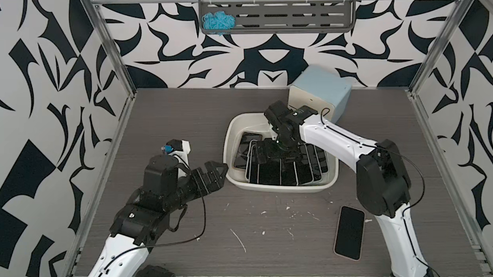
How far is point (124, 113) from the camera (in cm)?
121.5
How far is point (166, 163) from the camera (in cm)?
58.4
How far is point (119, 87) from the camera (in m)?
1.212
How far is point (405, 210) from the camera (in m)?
0.585
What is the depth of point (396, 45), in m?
1.117
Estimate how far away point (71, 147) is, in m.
0.898
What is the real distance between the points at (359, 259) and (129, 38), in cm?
103.4
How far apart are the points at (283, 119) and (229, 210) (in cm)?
35.5
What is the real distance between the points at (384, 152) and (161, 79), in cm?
93.3
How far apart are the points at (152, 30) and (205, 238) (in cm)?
72.2
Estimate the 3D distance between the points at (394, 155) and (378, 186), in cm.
7.0
